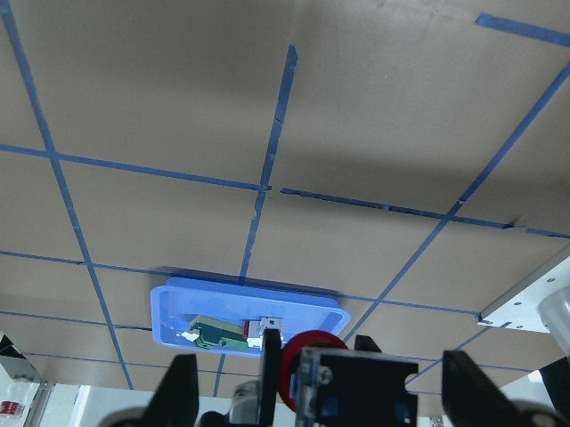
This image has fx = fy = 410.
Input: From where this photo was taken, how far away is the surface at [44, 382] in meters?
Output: approximately 1.168 metres
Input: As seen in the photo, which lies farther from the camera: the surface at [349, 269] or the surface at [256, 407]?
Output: the surface at [349, 269]
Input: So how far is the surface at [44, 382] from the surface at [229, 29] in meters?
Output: approximately 1.220 metres
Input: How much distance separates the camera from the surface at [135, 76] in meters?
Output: approximately 0.381 metres
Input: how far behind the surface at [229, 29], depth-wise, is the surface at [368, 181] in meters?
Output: approximately 0.137 metres
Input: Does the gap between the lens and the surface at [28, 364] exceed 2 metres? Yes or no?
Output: no
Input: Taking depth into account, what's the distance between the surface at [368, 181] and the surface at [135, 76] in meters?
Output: approximately 0.269 metres
